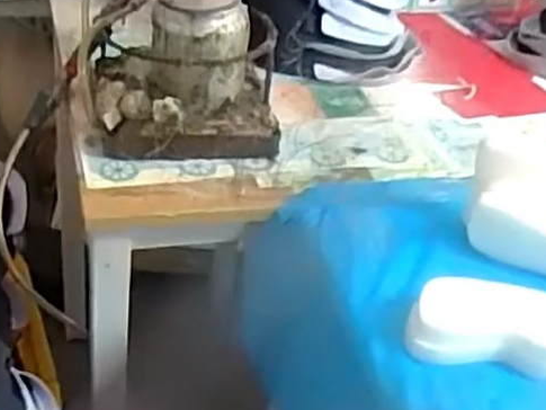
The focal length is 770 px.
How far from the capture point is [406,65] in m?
1.08

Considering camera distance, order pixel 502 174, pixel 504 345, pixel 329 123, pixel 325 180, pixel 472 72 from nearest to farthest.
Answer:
1. pixel 504 345
2. pixel 502 174
3. pixel 325 180
4. pixel 329 123
5. pixel 472 72

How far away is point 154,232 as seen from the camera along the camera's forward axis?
802 mm

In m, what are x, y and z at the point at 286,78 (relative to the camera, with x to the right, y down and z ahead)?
(0.017, -0.167, 1.026)

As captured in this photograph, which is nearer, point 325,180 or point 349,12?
point 325,180

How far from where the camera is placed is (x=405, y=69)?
107.9cm

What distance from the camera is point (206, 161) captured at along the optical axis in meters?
0.84

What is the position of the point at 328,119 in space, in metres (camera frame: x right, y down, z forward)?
(0.068, -0.106, 0.969)

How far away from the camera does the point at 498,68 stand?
1.20 metres

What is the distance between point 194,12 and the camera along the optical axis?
794mm

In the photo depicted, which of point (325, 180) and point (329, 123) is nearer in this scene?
point (325, 180)

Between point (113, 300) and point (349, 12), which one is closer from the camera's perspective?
point (113, 300)

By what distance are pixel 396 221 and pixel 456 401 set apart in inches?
9.25

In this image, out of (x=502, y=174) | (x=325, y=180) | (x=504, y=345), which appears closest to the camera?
(x=504, y=345)

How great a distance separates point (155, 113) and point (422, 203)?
1.005 feet

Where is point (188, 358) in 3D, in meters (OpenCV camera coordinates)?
(-0.172, 0.313, 1.556)

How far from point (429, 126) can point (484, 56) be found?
0.30 m

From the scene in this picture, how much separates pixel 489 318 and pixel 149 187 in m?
0.36

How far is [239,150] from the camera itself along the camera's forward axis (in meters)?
0.85

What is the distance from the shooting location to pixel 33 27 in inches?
75.30

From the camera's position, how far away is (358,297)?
2.423ft

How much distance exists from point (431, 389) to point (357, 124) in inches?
15.91

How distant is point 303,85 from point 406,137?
0.521ft
